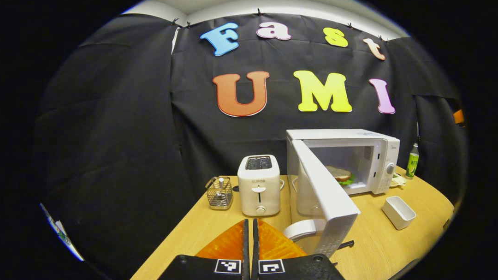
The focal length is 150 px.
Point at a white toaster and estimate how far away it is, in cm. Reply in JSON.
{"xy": [259, 185], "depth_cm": 38.6}
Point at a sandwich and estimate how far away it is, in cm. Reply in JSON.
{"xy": [340, 174], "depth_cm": 48.3}
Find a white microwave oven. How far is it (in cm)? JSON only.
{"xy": [378, 149], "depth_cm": 38.6}
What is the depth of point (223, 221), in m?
0.400
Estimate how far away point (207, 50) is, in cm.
65.6
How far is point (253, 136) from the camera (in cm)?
78.1
